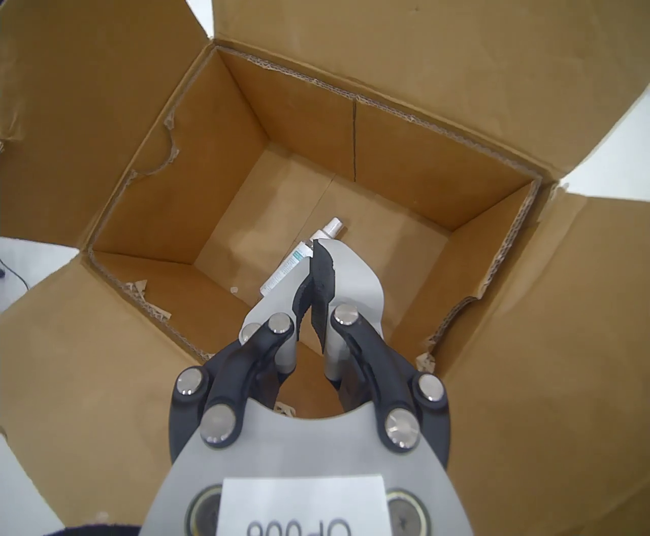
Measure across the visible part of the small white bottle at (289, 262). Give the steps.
True size: about 13.2 cm
Opposite edges: (260, 287), (340, 220)
Size in the image = sqrt((340 - 260)^2 + (287 - 220)^2) = 104 px
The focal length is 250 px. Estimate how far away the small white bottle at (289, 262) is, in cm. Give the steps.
Distance from the camera = focal length * true size / size in the image = 250 * 13.2 / 104 = 31.7 cm
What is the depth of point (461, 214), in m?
0.245
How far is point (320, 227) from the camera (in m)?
0.331
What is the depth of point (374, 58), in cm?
15.9
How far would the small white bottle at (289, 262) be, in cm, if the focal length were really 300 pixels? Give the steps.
Distance from the camera = focal length * true size / size in the image = 300 * 13.2 / 104 = 38.1 cm
